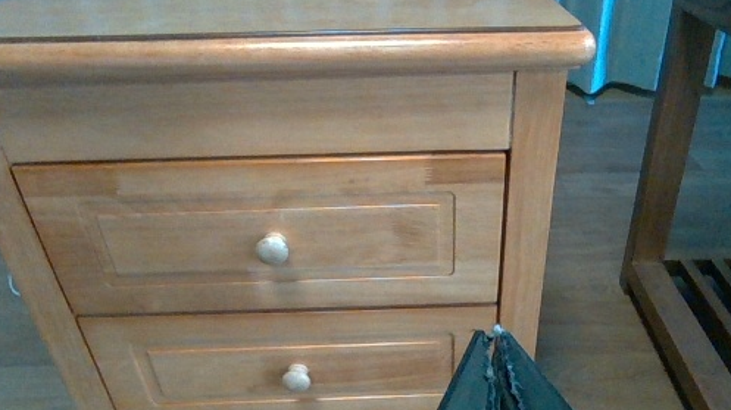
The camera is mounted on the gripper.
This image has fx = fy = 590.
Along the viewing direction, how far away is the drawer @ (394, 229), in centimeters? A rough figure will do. 47 centimeters
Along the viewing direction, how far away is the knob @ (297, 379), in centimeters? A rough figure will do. 54 centimeters
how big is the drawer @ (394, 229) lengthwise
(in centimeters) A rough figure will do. 37 centimeters
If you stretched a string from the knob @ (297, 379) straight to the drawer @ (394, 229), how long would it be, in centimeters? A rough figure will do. 18 centimeters
